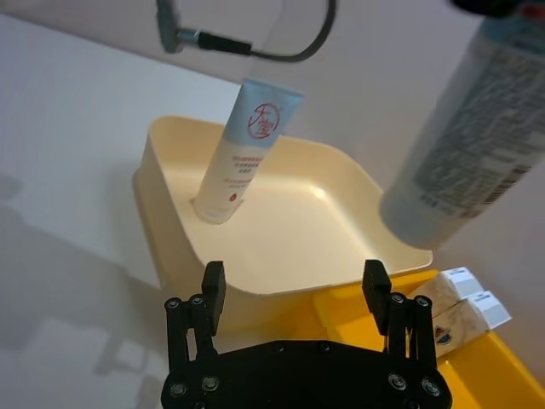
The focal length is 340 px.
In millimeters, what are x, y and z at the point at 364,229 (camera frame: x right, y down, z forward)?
(143, 40, 529)

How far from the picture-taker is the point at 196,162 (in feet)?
1.443

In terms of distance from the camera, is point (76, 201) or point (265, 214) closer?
point (76, 201)

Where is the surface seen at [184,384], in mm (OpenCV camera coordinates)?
(-30, 60, 110)

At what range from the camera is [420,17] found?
477 millimetres

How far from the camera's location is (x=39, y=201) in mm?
321

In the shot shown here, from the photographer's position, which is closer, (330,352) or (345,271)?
(330,352)

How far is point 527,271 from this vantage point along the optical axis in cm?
37.1

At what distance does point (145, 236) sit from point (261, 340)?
0.156 m

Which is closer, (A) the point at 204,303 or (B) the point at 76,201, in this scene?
(A) the point at 204,303

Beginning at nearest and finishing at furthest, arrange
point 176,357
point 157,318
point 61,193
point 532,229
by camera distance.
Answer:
point 176,357
point 157,318
point 61,193
point 532,229

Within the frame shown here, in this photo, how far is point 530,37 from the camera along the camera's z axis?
118 mm

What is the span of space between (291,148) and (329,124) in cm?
13.2

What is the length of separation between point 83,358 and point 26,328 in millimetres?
46

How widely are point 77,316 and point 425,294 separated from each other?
345 millimetres

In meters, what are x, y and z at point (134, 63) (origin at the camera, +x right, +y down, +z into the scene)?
(-0.257, -0.261, 0.616)

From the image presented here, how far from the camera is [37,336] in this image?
0.791 ft

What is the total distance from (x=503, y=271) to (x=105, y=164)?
487 millimetres

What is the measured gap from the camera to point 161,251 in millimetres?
309

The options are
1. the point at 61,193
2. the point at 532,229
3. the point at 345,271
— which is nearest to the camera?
the point at 61,193

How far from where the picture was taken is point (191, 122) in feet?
1.314

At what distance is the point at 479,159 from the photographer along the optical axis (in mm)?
151

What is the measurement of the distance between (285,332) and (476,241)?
26.8cm
